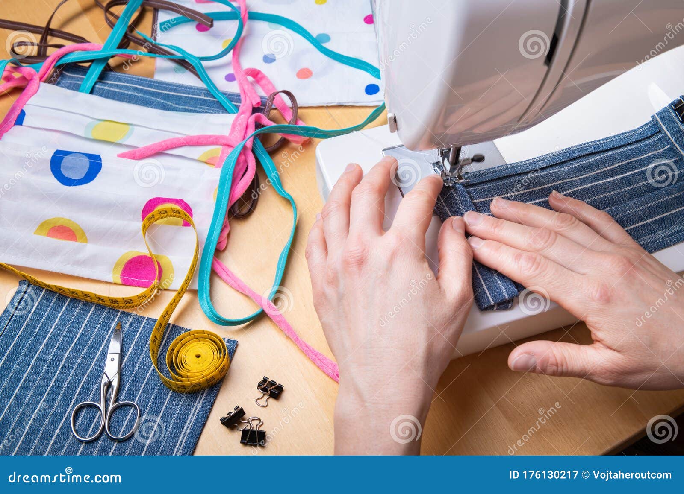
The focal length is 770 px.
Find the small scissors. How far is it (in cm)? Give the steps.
Pixel: (104, 388)
Opposite edges: (95, 439), (120, 324)
Size in the image = sqrt((120 - 95)**2 + (439 - 324)**2) = 118 px
True size ~ 9.2 cm
Distance = focal length * true size / size in the image = 770 * 9.2 / 118 = 60.0 cm
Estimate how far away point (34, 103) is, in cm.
72.5
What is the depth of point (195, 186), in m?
0.692
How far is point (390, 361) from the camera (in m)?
0.533
